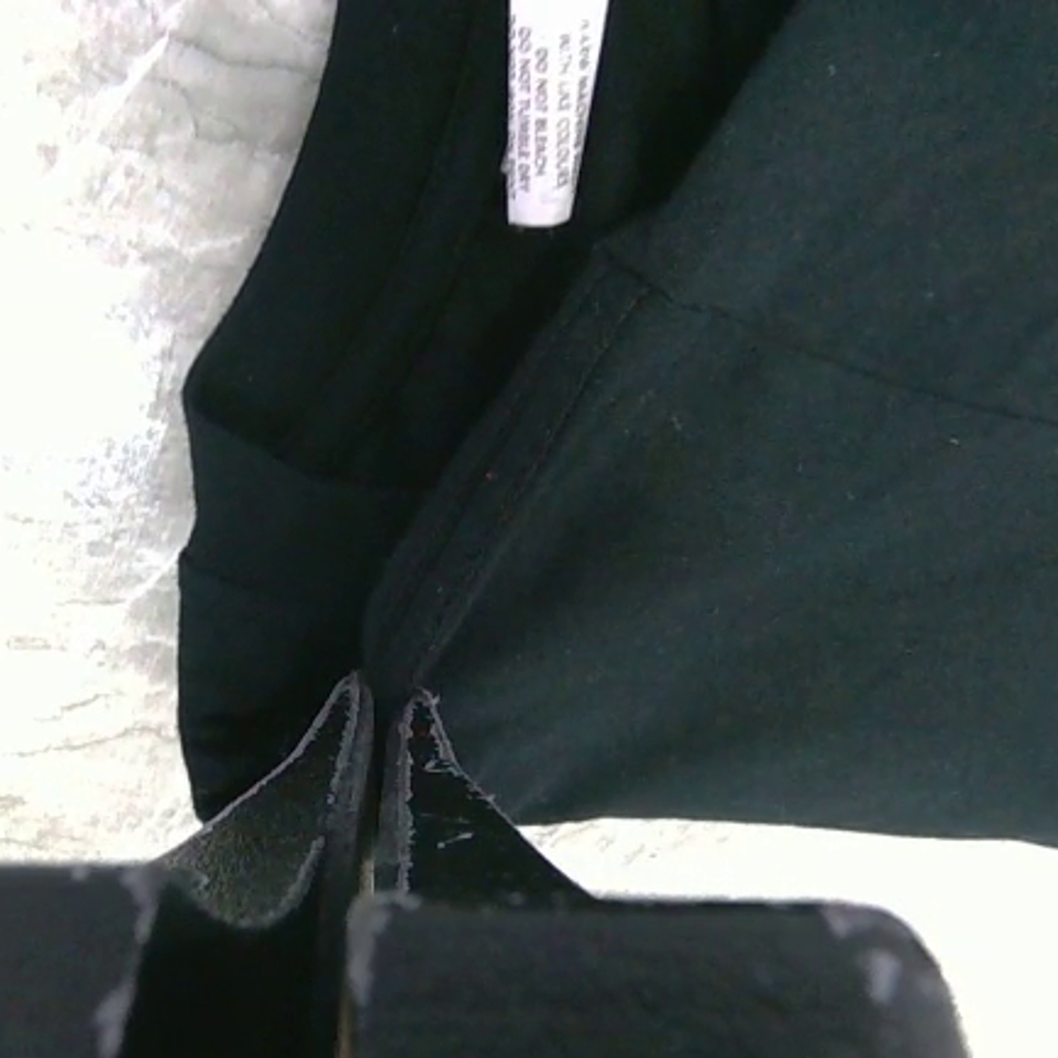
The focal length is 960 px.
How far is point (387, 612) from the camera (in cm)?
15.8
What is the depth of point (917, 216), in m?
0.153
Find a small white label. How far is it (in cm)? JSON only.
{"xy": [555, 35], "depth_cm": 11.8}
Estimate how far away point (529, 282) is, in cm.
14.8
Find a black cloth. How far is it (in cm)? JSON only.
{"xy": [814, 524], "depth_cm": 17.3}
